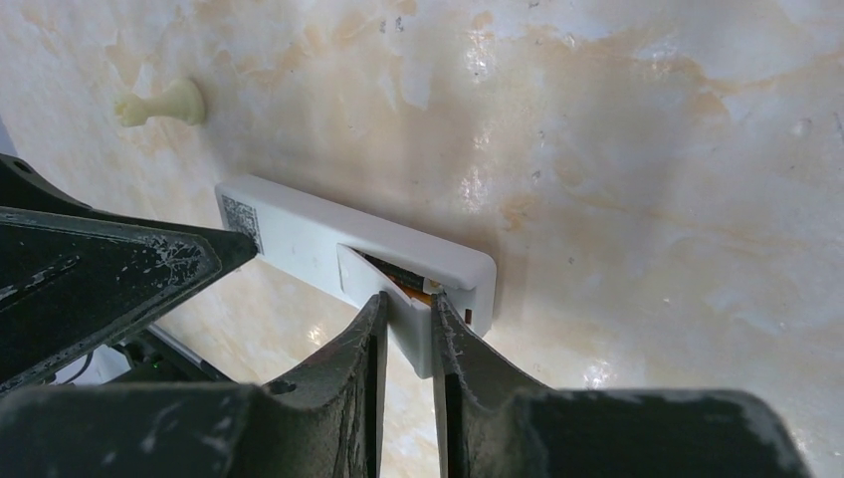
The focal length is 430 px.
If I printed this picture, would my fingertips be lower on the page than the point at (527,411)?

No.

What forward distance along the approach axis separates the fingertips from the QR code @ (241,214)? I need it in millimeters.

62 mm.

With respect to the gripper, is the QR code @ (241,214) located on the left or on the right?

Left, I think.

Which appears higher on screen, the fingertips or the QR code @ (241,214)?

The QR code @ (241,214) is higher in the picture.

